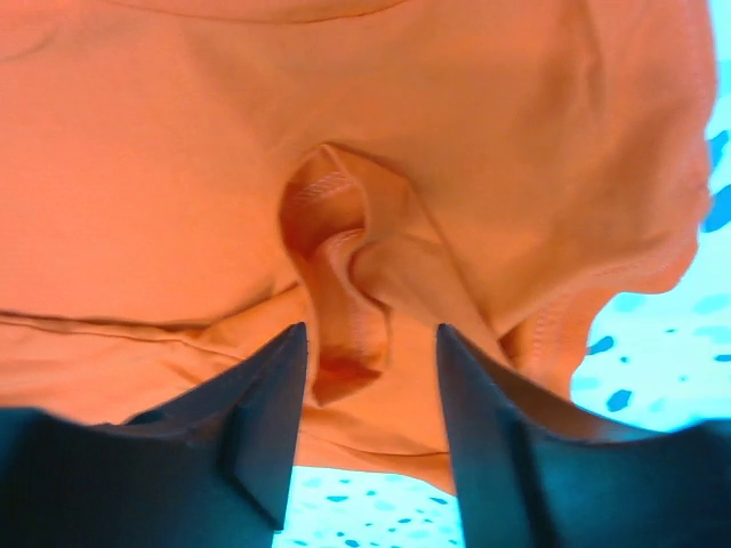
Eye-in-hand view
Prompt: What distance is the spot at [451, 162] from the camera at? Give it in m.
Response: About 0.162m.

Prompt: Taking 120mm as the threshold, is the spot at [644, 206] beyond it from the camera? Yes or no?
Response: yes

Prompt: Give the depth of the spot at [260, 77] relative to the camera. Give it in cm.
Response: Maybe 14.9cm.

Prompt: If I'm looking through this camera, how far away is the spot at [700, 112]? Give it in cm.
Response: Around 14.3cm.

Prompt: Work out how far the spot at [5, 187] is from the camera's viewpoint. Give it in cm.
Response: 18.7cm, roughly.

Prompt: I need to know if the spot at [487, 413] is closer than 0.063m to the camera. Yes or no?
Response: no

